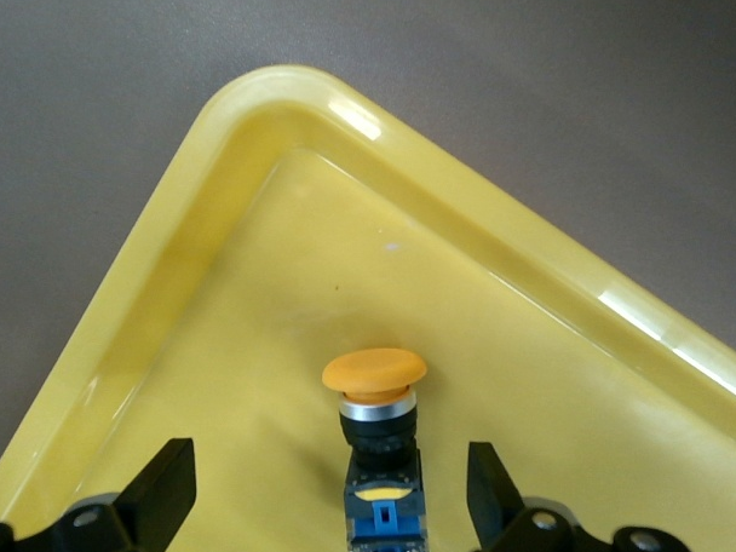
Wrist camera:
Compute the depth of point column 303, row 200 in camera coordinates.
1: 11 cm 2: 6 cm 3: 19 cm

3

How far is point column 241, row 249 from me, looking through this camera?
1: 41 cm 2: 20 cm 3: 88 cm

2

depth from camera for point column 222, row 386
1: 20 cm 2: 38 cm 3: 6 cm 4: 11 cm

1

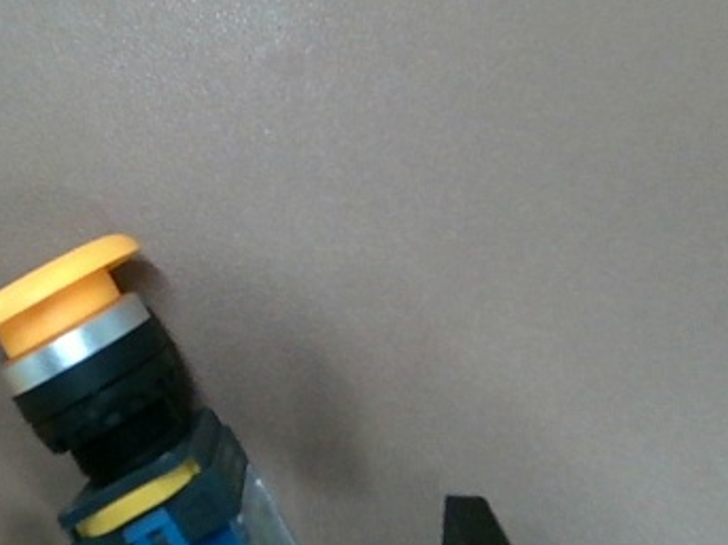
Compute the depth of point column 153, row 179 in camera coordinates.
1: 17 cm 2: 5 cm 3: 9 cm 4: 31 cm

1

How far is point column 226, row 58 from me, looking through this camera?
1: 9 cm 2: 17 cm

2

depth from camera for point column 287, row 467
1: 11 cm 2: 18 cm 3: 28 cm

2

